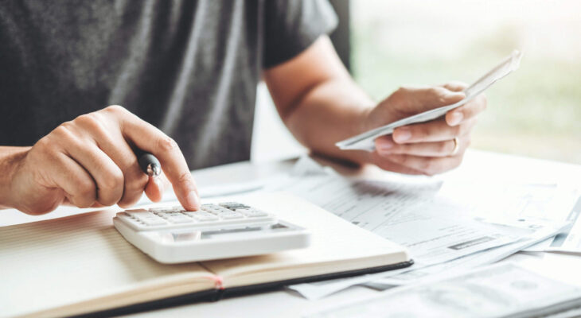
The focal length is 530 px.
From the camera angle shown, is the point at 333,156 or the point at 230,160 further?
the point at 230,160

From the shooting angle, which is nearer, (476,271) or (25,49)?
(476,271)

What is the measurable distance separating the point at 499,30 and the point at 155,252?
342 cm

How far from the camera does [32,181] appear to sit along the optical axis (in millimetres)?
537

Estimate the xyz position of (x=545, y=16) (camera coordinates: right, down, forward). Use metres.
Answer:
(1.50, -0.84, 3.14)

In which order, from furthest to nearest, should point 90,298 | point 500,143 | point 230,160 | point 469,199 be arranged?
point 500,143 → point 230,160 → point 469,199 → point 90,298

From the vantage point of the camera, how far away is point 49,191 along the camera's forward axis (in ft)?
1.80

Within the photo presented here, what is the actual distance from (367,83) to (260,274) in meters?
3.37

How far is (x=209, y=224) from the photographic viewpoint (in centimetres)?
45

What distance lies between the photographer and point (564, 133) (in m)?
3.59

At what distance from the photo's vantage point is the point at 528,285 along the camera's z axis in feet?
1.28

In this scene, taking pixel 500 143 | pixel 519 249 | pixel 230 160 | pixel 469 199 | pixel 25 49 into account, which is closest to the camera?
pixel 519 249

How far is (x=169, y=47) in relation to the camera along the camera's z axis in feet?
3.64

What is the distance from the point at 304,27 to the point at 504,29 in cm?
258

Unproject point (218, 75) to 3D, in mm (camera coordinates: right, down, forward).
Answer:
(-159, -184, 1178)

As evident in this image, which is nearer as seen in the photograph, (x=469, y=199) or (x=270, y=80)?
(x=469, y=199)

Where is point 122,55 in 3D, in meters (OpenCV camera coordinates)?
(-0.33, -0.20, 1.04)

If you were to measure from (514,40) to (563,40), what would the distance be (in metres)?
0.28

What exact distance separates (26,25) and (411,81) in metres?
3.14

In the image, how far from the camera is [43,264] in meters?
0.43

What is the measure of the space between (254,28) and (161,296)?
922 mm

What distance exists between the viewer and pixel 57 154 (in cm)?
51

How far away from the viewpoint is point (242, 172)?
3.06ft
